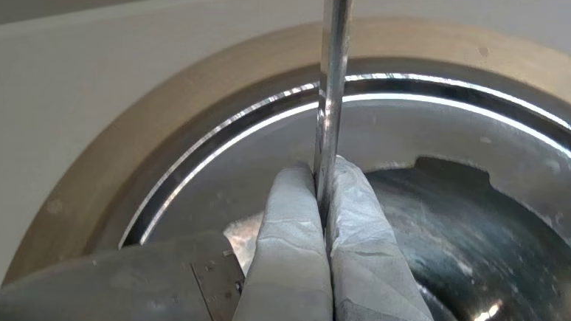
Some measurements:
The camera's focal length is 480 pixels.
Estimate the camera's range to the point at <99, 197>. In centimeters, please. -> 20.0
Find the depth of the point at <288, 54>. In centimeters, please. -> 24.4
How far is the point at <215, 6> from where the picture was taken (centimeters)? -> 27.4
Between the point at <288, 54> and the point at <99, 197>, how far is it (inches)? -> 4.5
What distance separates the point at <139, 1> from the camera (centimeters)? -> 27.4
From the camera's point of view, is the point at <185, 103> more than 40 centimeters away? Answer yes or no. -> no
